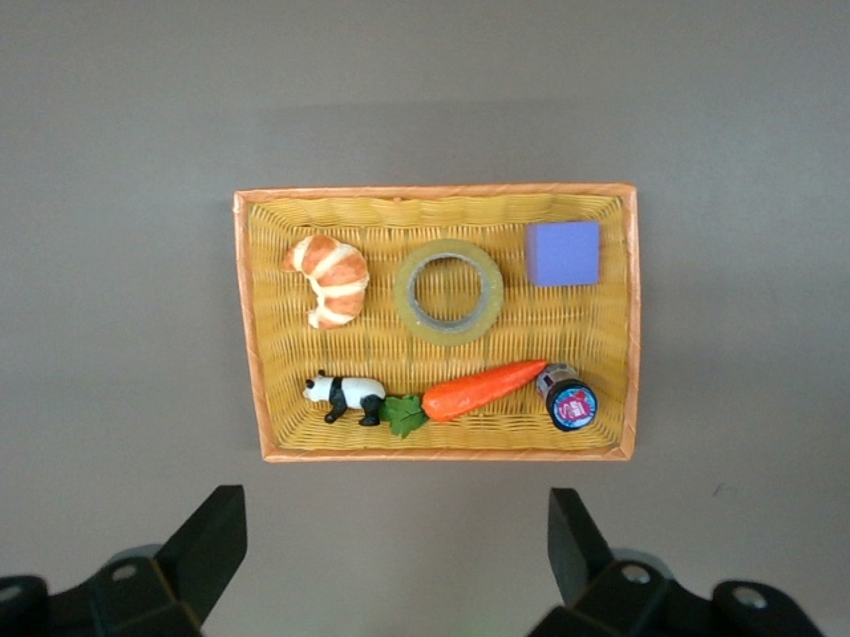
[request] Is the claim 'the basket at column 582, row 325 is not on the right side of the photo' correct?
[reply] No
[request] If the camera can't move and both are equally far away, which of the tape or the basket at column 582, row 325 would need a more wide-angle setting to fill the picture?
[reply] The basket
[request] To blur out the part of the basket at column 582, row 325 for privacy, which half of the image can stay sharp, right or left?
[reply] Left
